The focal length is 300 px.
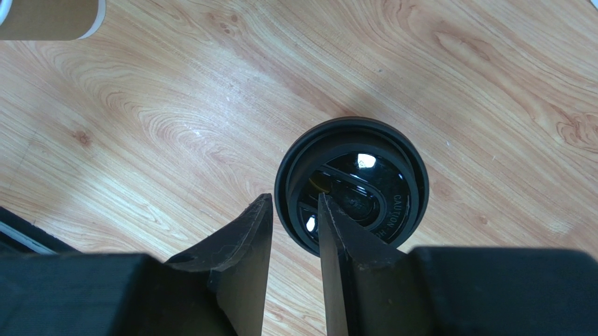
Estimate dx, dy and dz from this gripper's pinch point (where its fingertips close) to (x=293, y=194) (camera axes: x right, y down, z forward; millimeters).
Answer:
(0, -3, 11)

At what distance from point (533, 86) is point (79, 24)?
35.7 cm

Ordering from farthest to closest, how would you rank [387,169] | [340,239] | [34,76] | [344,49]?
[34,76], [344,49], [387,169], [340,239]

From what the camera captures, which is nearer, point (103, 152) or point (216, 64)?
point (216, 64)

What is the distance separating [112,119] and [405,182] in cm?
25.3

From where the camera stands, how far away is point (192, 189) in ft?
0.928

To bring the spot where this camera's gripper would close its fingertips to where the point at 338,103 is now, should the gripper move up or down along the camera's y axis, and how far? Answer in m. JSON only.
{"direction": "up", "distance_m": 0.070}

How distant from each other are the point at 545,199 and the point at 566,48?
0.124m

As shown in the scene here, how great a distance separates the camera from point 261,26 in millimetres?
239

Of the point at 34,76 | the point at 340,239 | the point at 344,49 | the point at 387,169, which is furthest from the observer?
the point at 34,76

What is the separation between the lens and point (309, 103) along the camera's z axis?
0.253 m

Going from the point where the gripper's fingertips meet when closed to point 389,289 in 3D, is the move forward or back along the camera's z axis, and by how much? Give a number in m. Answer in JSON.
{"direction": "back", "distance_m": 0.107}

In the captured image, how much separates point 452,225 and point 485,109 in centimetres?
10.6

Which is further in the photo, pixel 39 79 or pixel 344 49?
pixel 39 79

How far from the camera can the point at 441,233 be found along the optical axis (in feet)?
0.910

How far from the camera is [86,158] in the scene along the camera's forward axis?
28.2cm

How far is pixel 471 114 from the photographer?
24.6 centimetres

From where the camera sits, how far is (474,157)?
25.6 centimetres

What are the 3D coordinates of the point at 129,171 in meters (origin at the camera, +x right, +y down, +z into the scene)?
(-0.156, 0.004, 0.282)

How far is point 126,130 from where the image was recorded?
10.67 inches

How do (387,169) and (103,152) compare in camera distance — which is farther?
(103,152)

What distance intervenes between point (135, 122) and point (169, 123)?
31mm

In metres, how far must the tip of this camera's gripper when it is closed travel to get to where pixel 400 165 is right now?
0.058

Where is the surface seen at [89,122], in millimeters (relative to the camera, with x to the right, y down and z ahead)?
(-187, -40, 272)

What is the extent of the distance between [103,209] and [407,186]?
0.287 m

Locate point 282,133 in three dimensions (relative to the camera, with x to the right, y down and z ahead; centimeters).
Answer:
(-1.1, -2.9, 26.2)

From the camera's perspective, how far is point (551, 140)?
24.7 centimetres
